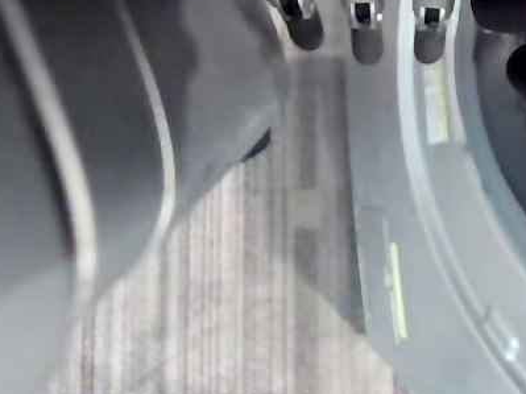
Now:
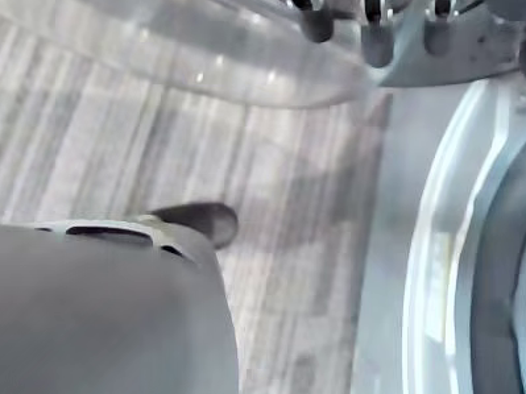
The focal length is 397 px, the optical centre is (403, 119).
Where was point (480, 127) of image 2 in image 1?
out of view
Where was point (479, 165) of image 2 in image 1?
out of view
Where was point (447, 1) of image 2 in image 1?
on the gripper
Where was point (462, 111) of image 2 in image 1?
out of view
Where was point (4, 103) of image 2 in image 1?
out of view
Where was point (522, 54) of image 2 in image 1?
on the gripper
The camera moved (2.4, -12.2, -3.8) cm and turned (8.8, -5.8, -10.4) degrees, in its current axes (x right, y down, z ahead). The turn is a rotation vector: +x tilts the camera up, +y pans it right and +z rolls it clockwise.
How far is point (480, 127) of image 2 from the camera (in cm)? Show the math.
Match in image 1: out of view, so can't triangulate
Depth by eye ≈ 36.9 cm
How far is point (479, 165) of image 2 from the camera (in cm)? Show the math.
Match in image 1: out of view, so can't triangulate
Depth by eye ≈ 36.5 cm
